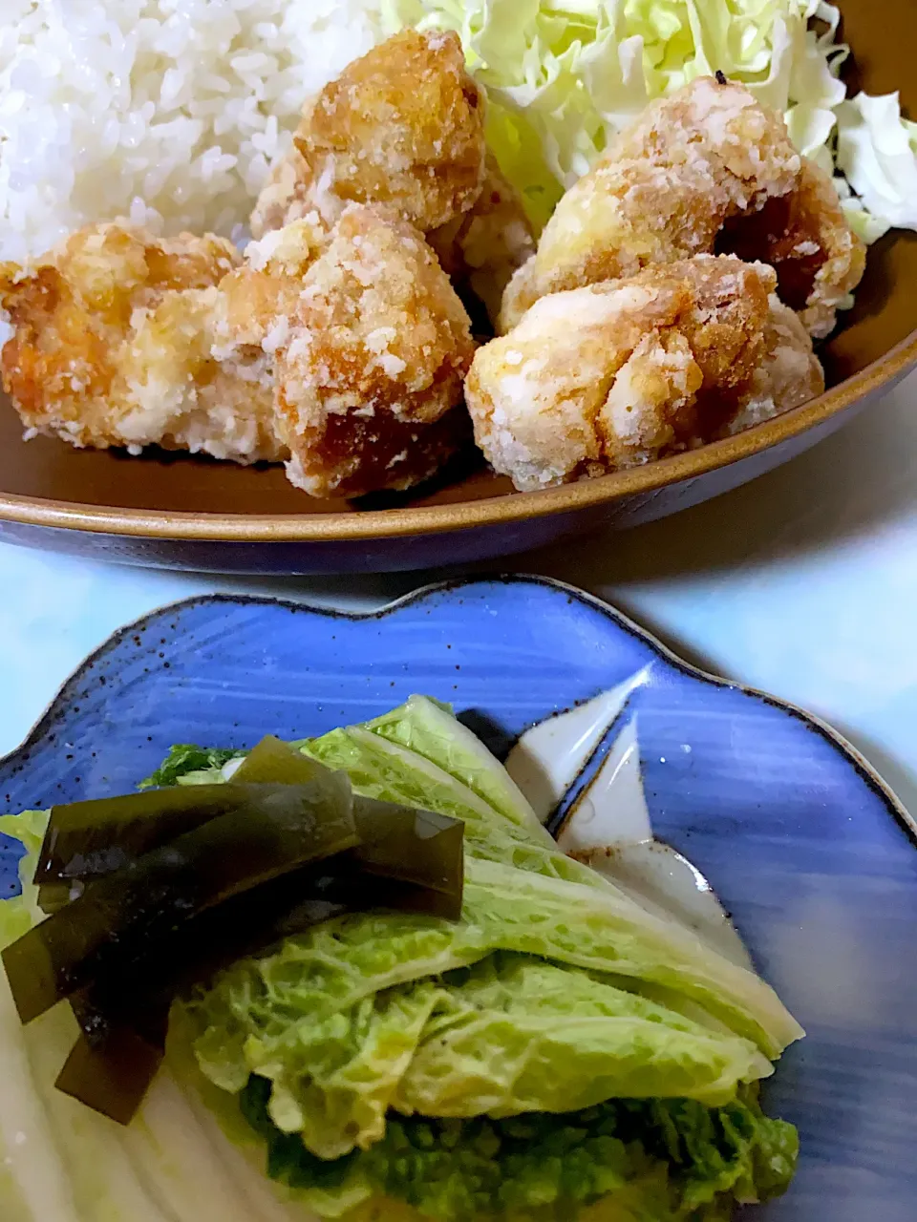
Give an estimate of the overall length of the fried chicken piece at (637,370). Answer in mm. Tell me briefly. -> Roughly 57 mm.
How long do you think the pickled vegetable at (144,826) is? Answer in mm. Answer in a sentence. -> That's around 43 mm.
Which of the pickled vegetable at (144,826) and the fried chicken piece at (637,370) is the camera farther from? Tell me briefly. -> The fried chicken piece.
